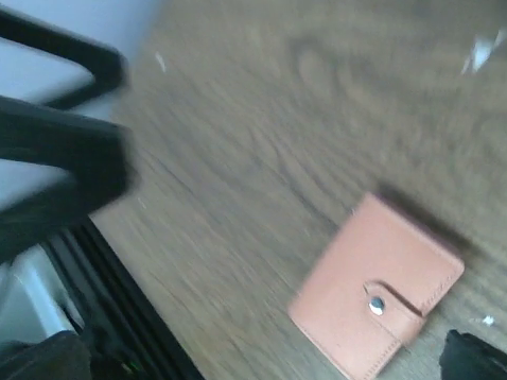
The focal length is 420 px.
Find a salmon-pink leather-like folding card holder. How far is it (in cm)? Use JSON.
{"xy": [365, 300], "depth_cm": 26.2}
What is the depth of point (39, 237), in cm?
8.9
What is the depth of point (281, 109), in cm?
34.8
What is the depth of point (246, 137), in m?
0.368
